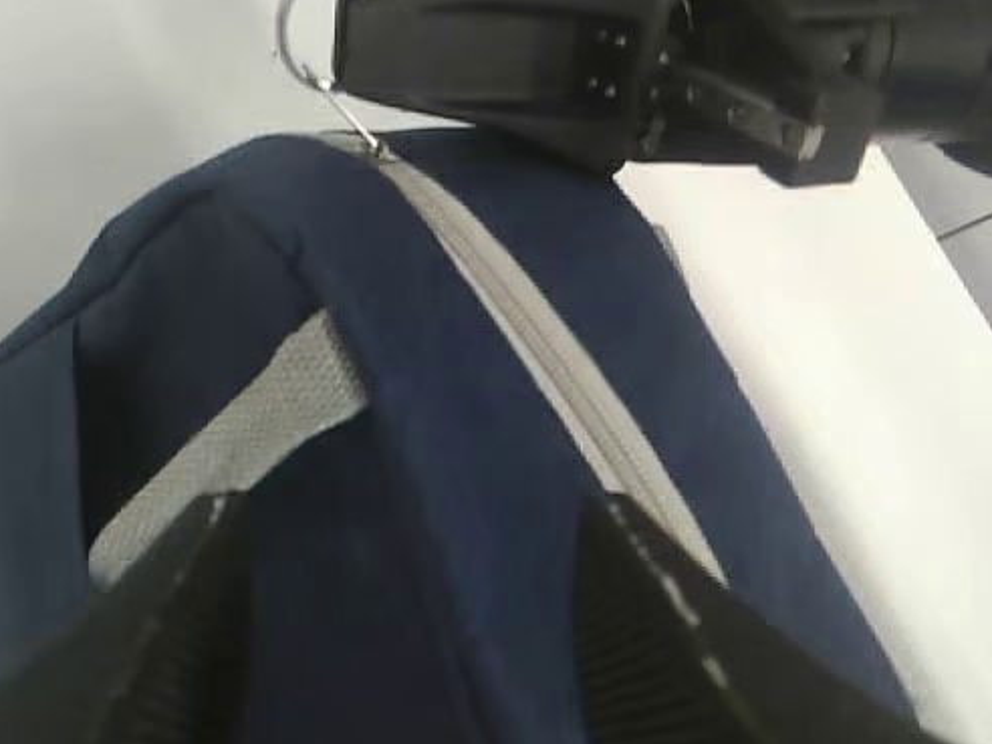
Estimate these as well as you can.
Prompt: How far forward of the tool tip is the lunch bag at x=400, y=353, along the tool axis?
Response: 59 millimetres

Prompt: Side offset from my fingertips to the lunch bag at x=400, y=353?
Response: right 1 millimetre

